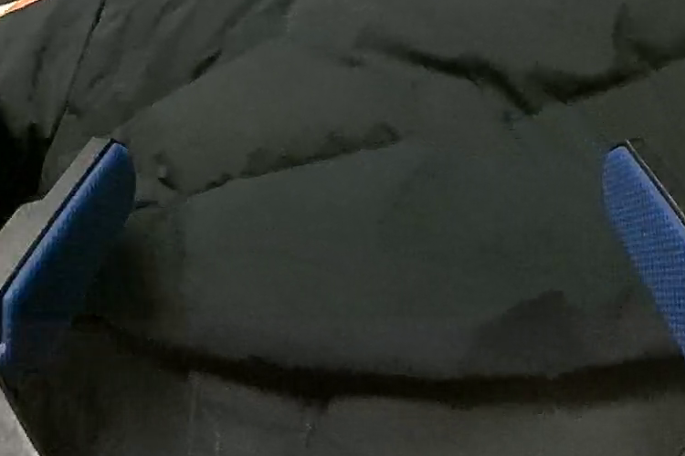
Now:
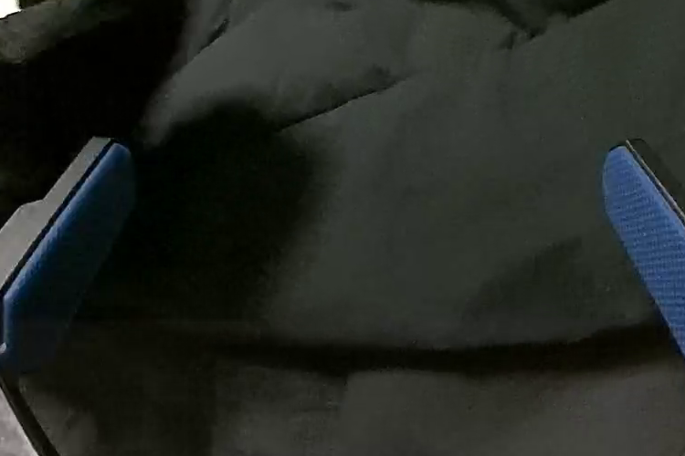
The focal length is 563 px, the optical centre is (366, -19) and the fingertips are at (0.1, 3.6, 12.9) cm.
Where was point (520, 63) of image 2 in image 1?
[516, 138]
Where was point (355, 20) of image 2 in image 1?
[363, 77]
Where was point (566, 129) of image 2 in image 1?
[558, 200]
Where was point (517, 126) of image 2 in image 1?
[514, 193]
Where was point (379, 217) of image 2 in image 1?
[384, 262]
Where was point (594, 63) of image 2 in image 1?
[584, 146]
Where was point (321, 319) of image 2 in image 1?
[317, 342]
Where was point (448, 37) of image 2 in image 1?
[452, 106]
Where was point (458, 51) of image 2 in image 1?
[460, 120]
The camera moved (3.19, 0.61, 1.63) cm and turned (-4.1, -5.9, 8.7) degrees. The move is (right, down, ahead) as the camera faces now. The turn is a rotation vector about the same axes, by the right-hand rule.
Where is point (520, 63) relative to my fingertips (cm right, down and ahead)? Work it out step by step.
In image 1: (516, 138)
Lens distortion: too large to triangulate
Depth by eye: about 17.2 cm
Right of the camera: about 4.9 cm
Down from the camera: about 2.6 cm
From the fingertips = (right, down, depth) - fingertips = (4.9, 2.6, 17.2) - (0.1, 3.6, 12.9) = (4.8, -1.0, 4.3) cm
Is that point where the fingertips would close? no
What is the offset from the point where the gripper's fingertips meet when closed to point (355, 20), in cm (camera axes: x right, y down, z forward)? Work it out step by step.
In image 1: (363, 77)
Lens distortion: small
With the camera's turn undone = (363, 77) rotated by (4.1, 5.9, -8.7) degrees = (432, 32)
Parallax in x = 432 - 355 = 77 px
Pixels from centre = 432 - 366 = 66 px
Depth = (focal length * move right - pixels from centre * move ahead) / parallax = (563 * 3.19 - 66 * 1.63) / 77 = (1795.97 - 107.58) / 77 = 1688.39 / 77 = 21.9 cm
Right of the camera = (x - centre x) * depth / focal length = (355 - 366) * 21.9 / 563 = -0.4 cm
Down from the camera = (y - centre y) * depth / focal length = (20 - (-19)) * 21.9 / 563 = 1.5 cm
From the fingertips = (right, down, depth) - fingertips = (-0.4, 1.5, 21.9) - (0.1, 3.6, 12.9) = (-0.5, -2.1, 9.0) cm
Is that point where the fingertips would close? no
